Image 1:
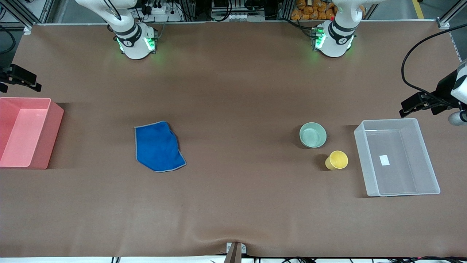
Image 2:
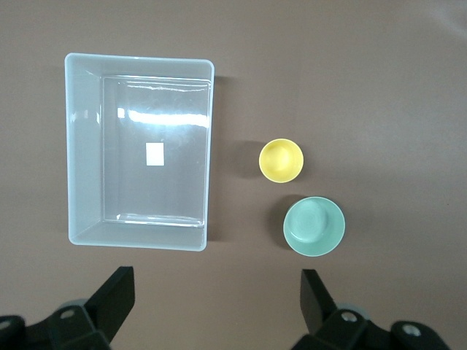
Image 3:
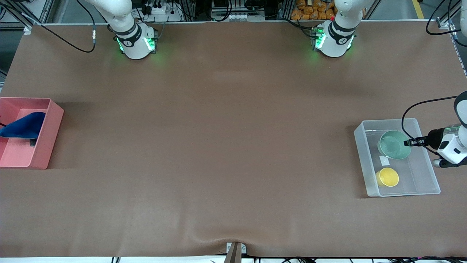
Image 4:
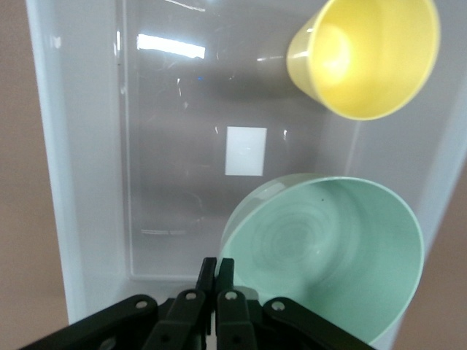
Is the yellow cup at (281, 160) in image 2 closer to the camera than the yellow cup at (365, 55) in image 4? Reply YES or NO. NO
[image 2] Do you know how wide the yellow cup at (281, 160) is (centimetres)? 8.6 cm
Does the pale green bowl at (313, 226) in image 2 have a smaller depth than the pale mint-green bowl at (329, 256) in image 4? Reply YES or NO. NO
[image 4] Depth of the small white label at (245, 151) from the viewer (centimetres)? 26.1 cm
